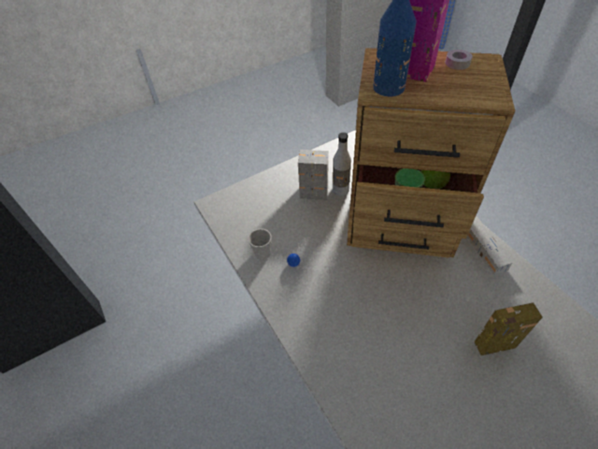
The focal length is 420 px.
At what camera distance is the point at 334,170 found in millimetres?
1331

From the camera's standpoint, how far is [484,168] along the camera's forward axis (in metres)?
0.944

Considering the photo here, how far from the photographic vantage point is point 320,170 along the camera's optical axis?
1295mm

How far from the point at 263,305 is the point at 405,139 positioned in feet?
1.899

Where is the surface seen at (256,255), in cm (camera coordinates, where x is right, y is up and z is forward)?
(-12.6, -9.3, 123.9)

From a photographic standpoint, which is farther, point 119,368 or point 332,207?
point 119,368

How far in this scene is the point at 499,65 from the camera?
0.942 metres

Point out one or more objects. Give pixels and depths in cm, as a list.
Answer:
- box (488, 248): 119.4 cm
- cup (261, 239): 125.4 cm

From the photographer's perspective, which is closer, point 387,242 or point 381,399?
point 381,399

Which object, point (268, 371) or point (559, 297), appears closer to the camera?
point (559, 297)

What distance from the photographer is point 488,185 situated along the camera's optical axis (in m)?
2.506

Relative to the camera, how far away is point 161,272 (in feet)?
7.244

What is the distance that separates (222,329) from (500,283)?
1281 mm

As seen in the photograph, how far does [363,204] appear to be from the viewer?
3.340 ft

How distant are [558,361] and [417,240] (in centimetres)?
44.6

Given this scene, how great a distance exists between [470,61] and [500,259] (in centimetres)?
55.0

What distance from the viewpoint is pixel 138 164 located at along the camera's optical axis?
2767 millimetres

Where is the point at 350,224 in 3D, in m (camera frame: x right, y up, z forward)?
(0.148, 0.001, 1.191)
